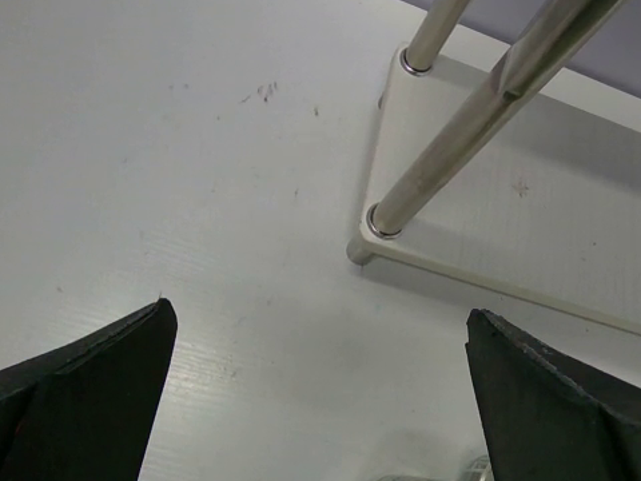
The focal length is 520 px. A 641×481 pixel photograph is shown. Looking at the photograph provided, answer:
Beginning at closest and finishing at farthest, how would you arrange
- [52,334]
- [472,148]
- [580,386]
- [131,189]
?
[580,386] → [472,148] → [52,334] → [131,189]

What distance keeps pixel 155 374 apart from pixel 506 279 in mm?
325

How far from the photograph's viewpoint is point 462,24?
1.908 feet

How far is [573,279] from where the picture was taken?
0.42 metres

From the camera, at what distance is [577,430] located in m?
0.08

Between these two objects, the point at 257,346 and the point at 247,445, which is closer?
the point at 247,445

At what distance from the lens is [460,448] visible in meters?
0.41

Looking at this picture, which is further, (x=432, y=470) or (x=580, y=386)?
(x=432, y=470)

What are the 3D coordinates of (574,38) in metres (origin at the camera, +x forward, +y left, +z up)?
(0.205, -0.101, 0.080)

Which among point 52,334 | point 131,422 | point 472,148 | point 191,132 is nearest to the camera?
point 131,422

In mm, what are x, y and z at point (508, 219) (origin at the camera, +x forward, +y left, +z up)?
(422, -154, 17)

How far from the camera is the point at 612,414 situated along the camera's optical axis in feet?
0.24

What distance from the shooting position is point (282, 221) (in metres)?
0.45

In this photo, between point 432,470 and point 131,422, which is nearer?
point 131,422

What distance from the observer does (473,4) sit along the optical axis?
0.56 meters

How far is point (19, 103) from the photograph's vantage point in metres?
0.43

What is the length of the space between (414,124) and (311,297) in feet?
0.54

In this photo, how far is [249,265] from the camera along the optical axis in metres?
0.42

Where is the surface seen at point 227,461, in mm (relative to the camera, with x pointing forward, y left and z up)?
(369, 66, -158)

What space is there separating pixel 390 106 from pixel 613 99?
1.043 feet

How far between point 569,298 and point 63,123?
43.3 cm

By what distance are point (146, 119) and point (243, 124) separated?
0.269 feet

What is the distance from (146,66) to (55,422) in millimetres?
435
